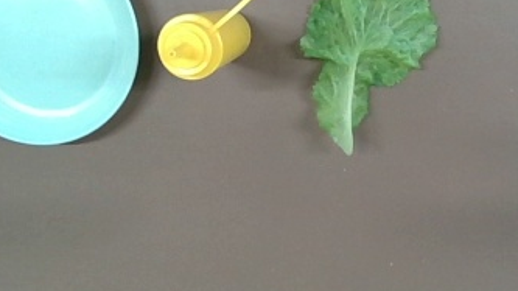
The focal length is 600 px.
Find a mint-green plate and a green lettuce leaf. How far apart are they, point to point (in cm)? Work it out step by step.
Mint-green plate: pixel (33, 31), depth ≈ 56.9 cm
Green lettuce leaf: pixel (372, 28), depth ≈ 54.7 cm
Offset in the image plane ≈ 32.0 cm
Depth offset = 56.9 - 54.7 = 2.2 cm
Total distance = √(offset in the image plane² + depth offset²) = √(32.0² + 2.2²) = 32.1 cm
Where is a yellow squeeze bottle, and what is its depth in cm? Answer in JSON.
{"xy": [199, 41], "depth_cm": 41.9}
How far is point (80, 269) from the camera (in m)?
0.623
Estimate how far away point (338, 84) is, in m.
0.551
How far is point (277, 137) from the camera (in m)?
0.588
